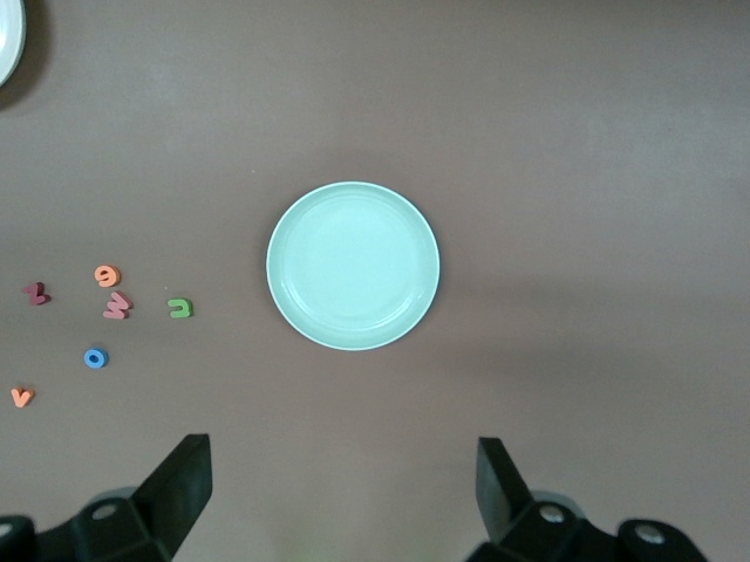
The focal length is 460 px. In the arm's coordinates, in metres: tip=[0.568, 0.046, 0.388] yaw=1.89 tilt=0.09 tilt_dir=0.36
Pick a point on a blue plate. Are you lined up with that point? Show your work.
Blue plate: at (353, 264)
Spot straight below the gripper: (364, 266)
Offset right in the picture ~ -0.013 m
Offset up in the picture ~ 0.003 m
Picture right, in the arm's axes = (cos(yaw), sin(yaw)) = (cos(1.89), sin(1.89)) = (-0.314, 0.949)
Picture up, in the arm's axes = (-sin(yaw), cos(yaw)) = (-0.949, -0.314)
Move = offset right * picture right + offset up * picture up = -0.013 * (-0.314, 0.949) + 0.003 * (-0.949, -0.314) = (0.001, -0.013) m
New position = tip + move = (0.568, 0.046) + (0.001, -0.013) = (0.569, 0.033) m
Length of the move = sqrt(0.001**2 + (-0.013)**2) = 0.013 m
Lined up (within 0.02 m)? 0.013 < 0.02, so yes
